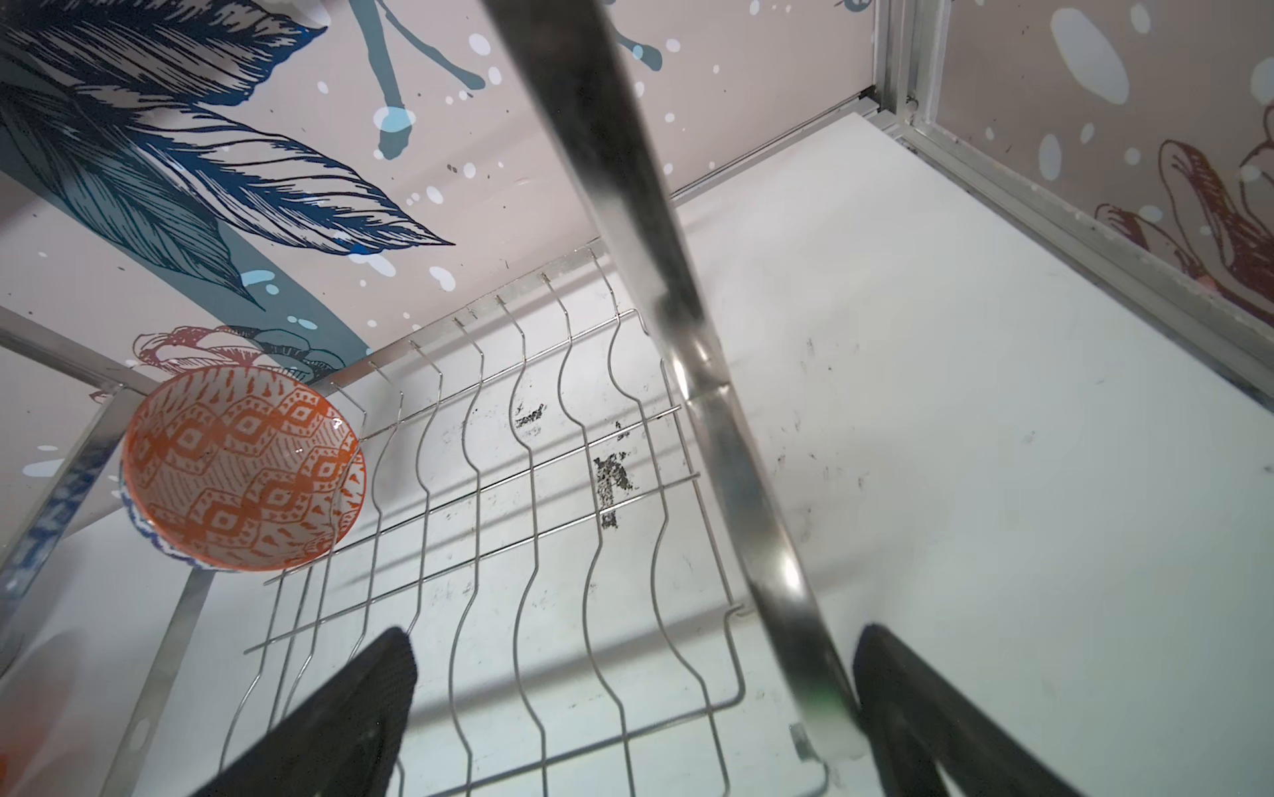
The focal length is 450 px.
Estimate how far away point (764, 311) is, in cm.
30.7
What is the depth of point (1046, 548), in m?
0.188
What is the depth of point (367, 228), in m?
0.403
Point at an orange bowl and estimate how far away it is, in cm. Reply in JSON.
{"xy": [245, 469], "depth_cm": 26.1}
